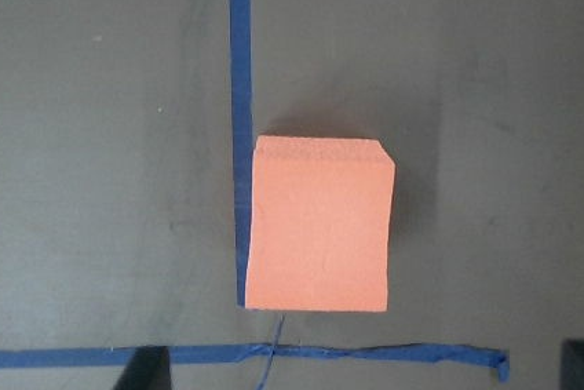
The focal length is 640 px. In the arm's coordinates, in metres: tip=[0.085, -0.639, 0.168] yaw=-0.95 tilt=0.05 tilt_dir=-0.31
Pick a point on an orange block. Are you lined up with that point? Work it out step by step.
Orange block: pixel (321, 190)
Where the gripper would land: (335, 251)
Offset right in the picture ≈ -0.005 m
Offset up in the picture ≈ 0.026 m
Picture right, in the arm's axes = (cos(yaw), sin(yaw)) = (cos(-0.95), sin(-0.95)) = (0.582, -0.813)
Picture up, in the arm's axes = (-sin(yaw), cos(yaw)) = (0.813, 0.582)
Move = offset right · picture right + offset up · picture up = -0.005 · (0.582, -0.813) + 0.026 · (0.813, 0.582) = (0.018, 0.019) m
Goal = tip + move = (0.085, -0.639) + (0.018, 0.019) = (0.103, -0.620) m
Length of the move = √(0.018² + 0.019²) = 0.026 m
Lined up (within 0.02 m)? 0.026 ≥ 0.02, so no
